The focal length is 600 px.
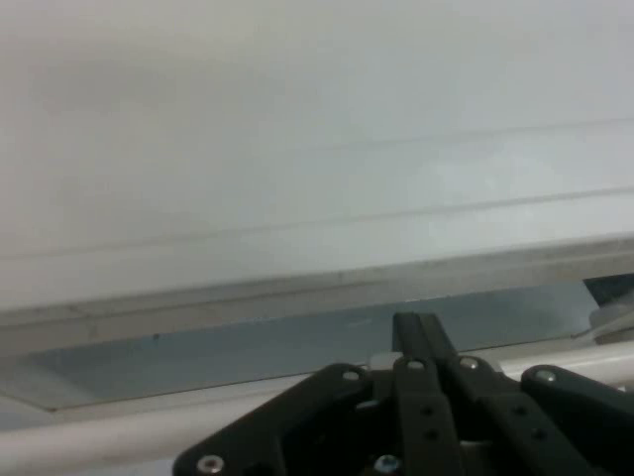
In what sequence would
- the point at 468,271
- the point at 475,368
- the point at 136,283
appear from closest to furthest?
the point at 475,368
the point at 136,283
the point at 468,271

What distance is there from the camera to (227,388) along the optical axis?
1.429ft

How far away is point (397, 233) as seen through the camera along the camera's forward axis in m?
0.233

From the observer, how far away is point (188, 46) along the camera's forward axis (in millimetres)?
254

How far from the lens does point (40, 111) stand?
9.39 inches

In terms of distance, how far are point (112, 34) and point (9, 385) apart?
7.56 inches

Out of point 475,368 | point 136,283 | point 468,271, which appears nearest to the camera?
point 475,368

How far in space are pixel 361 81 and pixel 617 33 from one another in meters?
0.122

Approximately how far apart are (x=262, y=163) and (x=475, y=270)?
9.7 cm

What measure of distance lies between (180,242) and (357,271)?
0.221 feet

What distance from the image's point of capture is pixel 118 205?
8.97 inches

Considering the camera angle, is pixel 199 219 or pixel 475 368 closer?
pixel 475 368

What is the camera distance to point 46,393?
354 mm

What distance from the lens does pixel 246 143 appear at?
242 mm

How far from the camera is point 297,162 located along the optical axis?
0.789ft

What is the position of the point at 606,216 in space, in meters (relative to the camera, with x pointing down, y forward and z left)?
(-0.008, 0.242, -0.116)

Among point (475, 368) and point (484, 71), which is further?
point (484, 71)

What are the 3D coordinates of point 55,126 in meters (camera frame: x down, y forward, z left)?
(-0.044, 0.237, 0.102)

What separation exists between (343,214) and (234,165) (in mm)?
48

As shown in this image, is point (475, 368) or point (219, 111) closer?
point (475, 368)

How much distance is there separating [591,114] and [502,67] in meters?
0.042

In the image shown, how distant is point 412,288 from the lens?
0.815ft

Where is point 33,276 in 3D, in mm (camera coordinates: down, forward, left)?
(14, 215, 101)
